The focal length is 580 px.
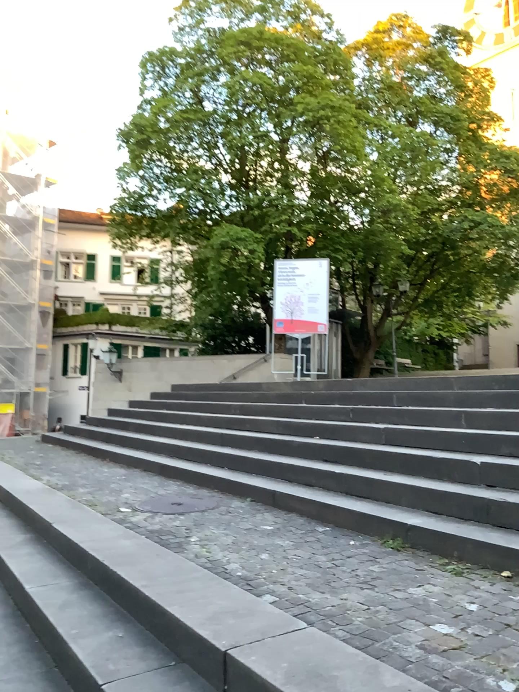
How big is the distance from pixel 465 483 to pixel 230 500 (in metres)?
1.79

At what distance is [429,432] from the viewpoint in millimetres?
4406

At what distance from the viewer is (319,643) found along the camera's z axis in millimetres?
1891

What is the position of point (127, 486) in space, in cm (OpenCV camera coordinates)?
(-111, 125, 487)

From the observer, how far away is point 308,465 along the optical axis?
4.79 m

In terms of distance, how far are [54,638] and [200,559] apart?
752 millimetres

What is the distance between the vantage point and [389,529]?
333 cm

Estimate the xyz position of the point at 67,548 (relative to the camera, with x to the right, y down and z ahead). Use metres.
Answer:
(-1.17, 1.29, 3.52)

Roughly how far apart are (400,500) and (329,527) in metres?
0.47

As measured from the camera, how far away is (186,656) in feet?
6.58

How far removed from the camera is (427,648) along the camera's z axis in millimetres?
1880

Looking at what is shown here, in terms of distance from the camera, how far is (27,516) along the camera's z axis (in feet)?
14.1

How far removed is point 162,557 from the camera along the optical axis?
286 cm

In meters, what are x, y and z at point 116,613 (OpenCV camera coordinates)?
(-0.62, 1.21, 2.53)

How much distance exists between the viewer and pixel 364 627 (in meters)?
2.06
